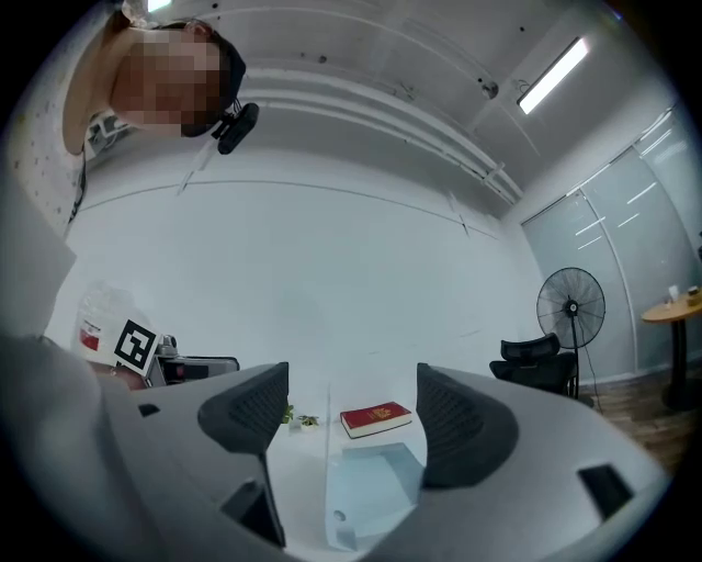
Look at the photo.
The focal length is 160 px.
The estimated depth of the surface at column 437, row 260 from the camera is 117.3 centimeters.
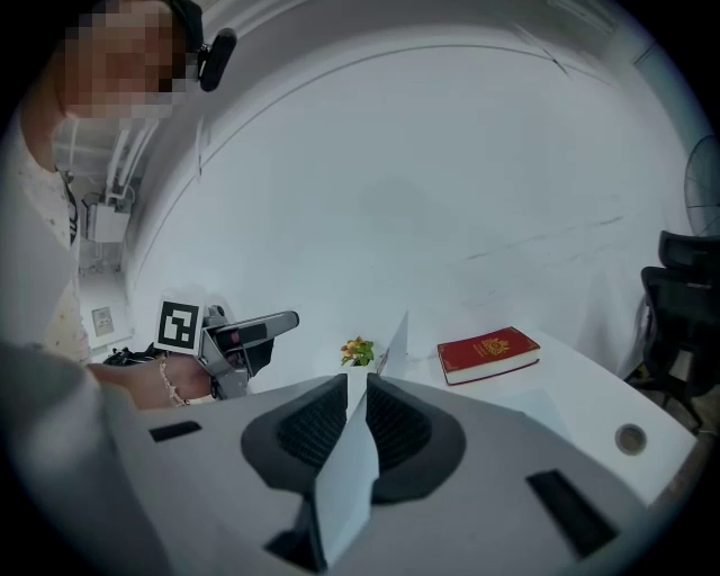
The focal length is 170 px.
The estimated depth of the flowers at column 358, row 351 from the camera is 53.9 centimeters.
